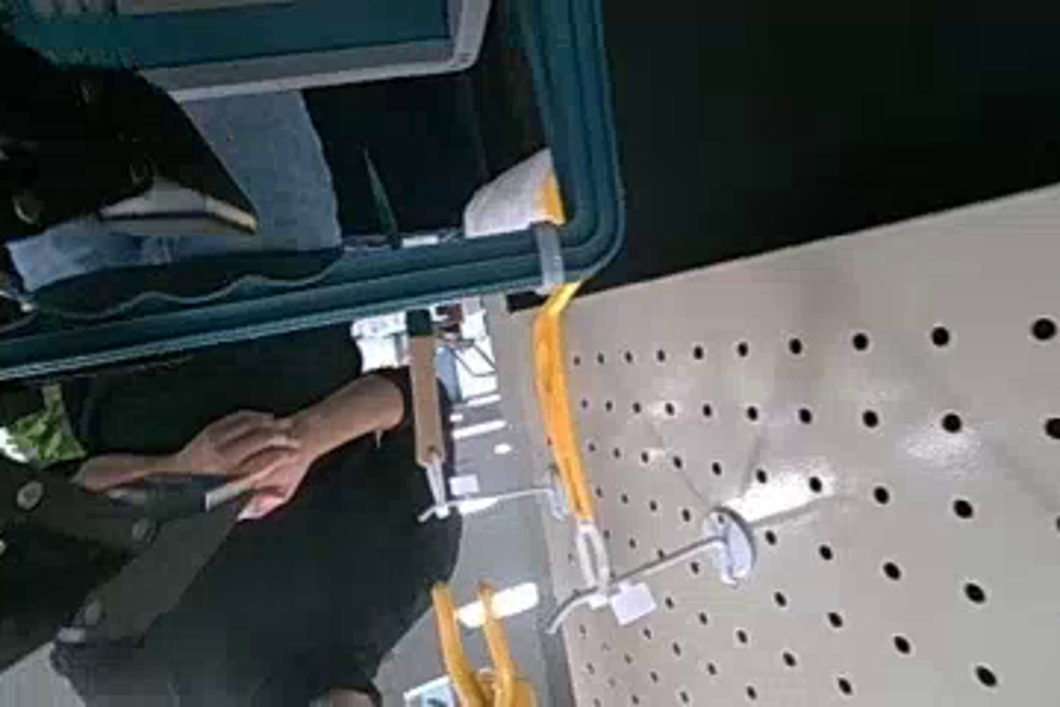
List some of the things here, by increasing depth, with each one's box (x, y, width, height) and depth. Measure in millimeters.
- yellow strap: [533, 283, 62, 238], 272 mm
- metal pegboard hook: [548, 507, 209, 126], 308 mm

